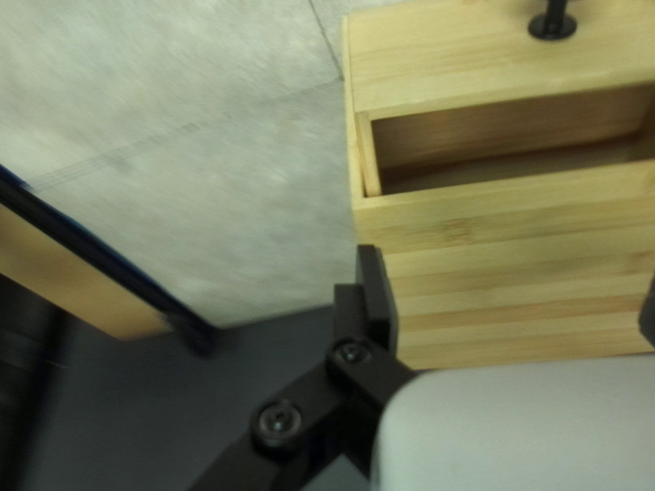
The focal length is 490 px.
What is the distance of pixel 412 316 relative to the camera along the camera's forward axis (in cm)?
29.3

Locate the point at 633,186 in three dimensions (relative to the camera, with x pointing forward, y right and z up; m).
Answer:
(0.204, 0.127, 0.025)

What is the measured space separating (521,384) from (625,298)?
24.0cm

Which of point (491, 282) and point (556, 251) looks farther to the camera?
point (491, 282)

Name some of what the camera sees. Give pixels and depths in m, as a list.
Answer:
- wooden cabinet [464,241]: 0.233 m
- black knob [553,24]: 0.183 m

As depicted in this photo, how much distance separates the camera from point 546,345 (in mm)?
324

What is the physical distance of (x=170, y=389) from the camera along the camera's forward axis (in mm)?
702

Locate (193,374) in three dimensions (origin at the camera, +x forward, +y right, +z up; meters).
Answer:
(0.700, -0.194, -0.188)

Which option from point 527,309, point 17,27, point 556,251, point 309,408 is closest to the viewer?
point 309,408

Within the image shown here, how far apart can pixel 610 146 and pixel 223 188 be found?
30.5 centimetres

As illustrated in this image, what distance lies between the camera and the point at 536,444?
68mm

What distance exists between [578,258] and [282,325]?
0.485 m

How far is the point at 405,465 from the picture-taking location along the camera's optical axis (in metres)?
0.069

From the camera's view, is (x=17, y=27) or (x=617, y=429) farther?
(x=17, y=27)

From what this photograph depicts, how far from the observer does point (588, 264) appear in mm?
249

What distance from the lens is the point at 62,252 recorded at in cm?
52.9

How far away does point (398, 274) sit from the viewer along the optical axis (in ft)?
0.839

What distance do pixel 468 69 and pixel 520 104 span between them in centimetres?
9.0
